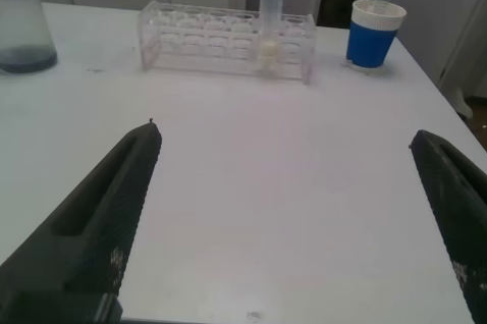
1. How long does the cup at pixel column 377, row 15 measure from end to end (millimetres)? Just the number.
97
